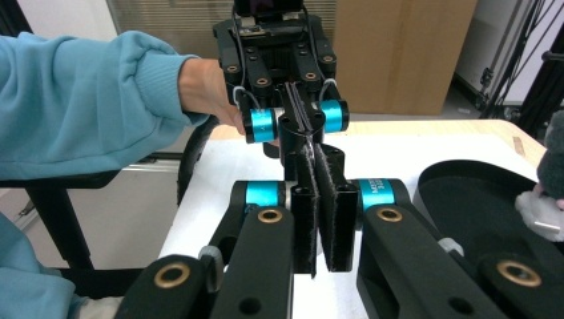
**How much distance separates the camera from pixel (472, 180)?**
15.7 inches

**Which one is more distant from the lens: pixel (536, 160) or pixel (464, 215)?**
pixel (536, 160)

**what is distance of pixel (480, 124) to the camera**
22.2 inches

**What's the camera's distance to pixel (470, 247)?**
12.3 inches

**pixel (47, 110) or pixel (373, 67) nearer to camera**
pixel (47, 110)

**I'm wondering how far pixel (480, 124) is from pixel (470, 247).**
13.9 inches

